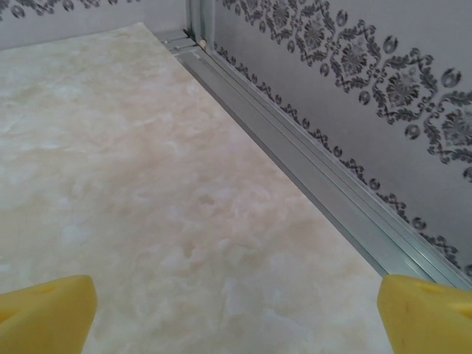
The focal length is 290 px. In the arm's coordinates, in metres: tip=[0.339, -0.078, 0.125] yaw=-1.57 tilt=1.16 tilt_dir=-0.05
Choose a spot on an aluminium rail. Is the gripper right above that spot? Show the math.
Aluminium rail: pixel (310, 169)
Going straight down, the gripper lands: below the picture
Offset right in the picture ≈ 0.087 m
Offset up in the picture ≈ 0.164 m
Picture right, in the arm's axes = (cos(yaw), sin(yaw)) = (cos(-1.57), sin(-1.57)) = (0.001, -1.000)
Picture up, in the arm's axes = (-sin(yaw), cos(yaw)) = (1.000, 0.001)
Move = offset right × picture right + offset up × picture up = 0.087 × (0.001, -1.000) + 0.164 × (1.000, 0.001) = (0.164, -0.087) m
New position = tip + move = (0.339, -0.078) + (0.164, -0.087) = (0.503, -0.165) m
Distance to move = √(0.164² + (-0.087)²) = 0.186 m
Lined up (within 0.02 m)? 0.186 ≥ 0.02, so no
